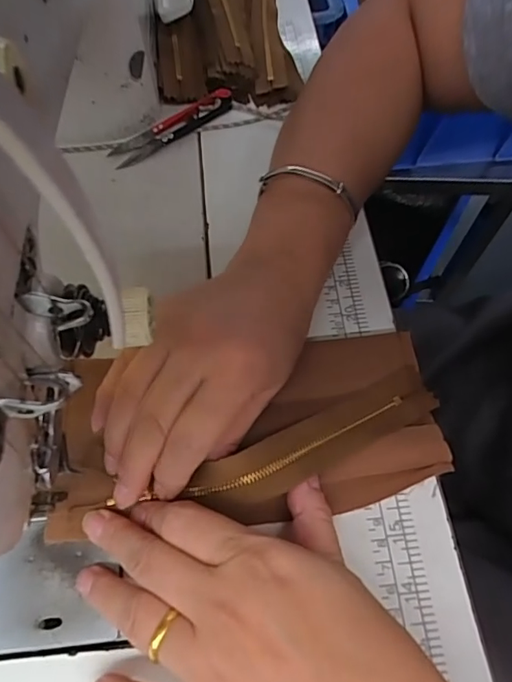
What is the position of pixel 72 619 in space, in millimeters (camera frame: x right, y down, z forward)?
(-87, 132, 234)

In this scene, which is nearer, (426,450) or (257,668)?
(257,668)

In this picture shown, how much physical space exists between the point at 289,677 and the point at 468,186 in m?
0.72

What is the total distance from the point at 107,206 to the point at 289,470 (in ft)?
0.72

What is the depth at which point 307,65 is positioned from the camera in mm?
652

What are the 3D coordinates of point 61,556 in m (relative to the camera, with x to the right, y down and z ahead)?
(-0.097, 0.107, 0.245)

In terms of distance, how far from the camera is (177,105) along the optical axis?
38.0 cm

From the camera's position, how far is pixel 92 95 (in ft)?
1.09

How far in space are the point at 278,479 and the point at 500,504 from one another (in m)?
0.27

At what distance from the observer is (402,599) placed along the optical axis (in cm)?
24.0

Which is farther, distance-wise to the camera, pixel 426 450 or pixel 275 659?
pixel 426 450

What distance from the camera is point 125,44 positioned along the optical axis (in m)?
0.31

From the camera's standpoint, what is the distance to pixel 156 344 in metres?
0.23

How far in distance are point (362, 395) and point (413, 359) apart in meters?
0.04

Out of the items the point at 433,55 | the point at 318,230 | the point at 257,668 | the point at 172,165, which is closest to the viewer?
the point at 257,668

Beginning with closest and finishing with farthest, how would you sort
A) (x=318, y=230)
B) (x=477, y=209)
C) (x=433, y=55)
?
(x=318, y=230), (x=433, y=55), (x=477, y=209)

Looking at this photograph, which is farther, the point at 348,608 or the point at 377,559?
the point at 377,559

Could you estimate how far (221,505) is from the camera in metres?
0.25

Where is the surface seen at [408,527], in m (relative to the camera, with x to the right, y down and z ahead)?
(0.077, 0.094, 0.254)

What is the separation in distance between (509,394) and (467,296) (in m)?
0.72

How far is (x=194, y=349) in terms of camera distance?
0.22 meters

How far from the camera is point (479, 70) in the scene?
0.28m

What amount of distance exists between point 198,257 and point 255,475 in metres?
0.15
